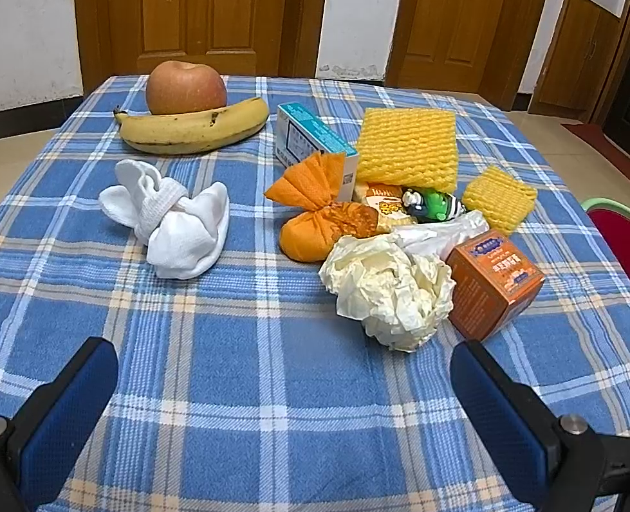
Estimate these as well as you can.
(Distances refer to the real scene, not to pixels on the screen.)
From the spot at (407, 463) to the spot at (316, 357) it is 7.4 centimetres.
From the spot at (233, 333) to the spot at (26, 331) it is 12.4 centimetres.
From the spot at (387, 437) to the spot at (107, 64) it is 176.8 centimetres.
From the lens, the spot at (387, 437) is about 17.8 centimetres away.
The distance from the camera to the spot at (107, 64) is 138.4 centimetres.
